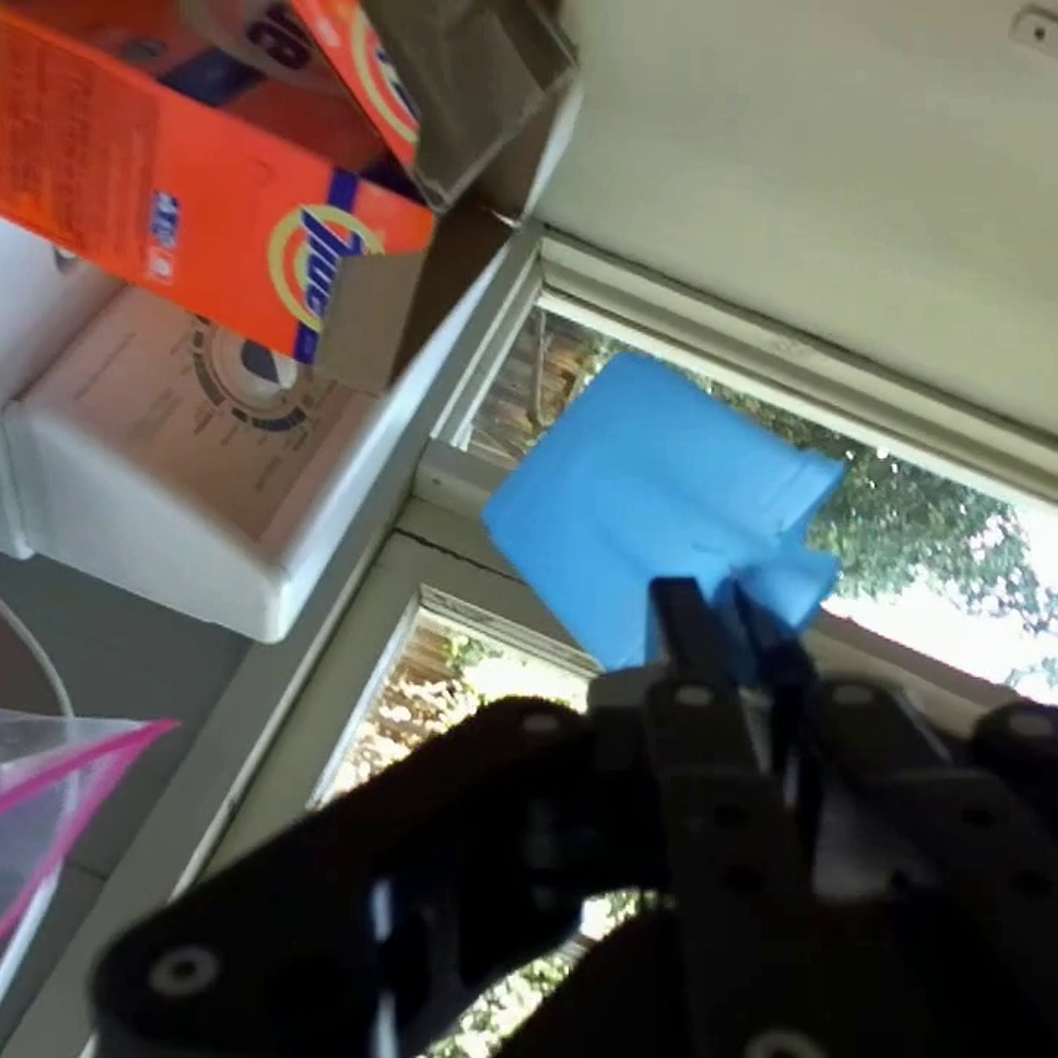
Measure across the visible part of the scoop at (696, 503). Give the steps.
Actual span ~ 4.7 cm
Endpoints: (576, 641), (764, 427)
Apparent span = sqrt((764 - 576)**2 + (641 - 427)**2) = 285 px
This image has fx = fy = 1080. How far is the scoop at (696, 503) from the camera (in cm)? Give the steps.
Distance = focal length * actual span / apparent span = 1080 * 4.7 / 285 = 17.8 cm
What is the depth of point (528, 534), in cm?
19.0
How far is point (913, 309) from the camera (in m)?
1.201
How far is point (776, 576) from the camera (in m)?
0.163
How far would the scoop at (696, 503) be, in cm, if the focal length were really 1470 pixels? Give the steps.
Distance = focal length * actual span / apparent span = 1470 * 4.7 / 285 = 24.2 cm
